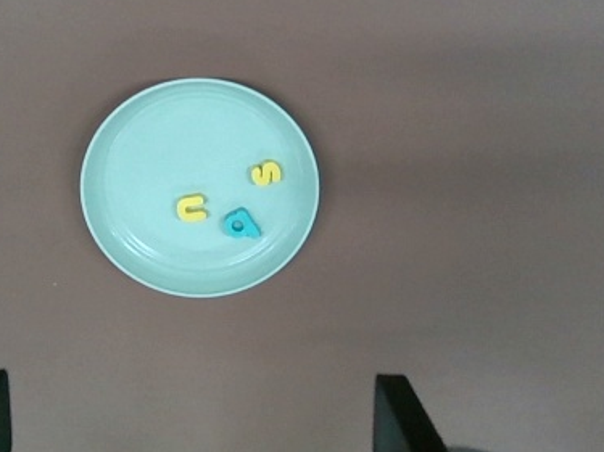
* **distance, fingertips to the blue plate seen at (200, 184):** 379 mm
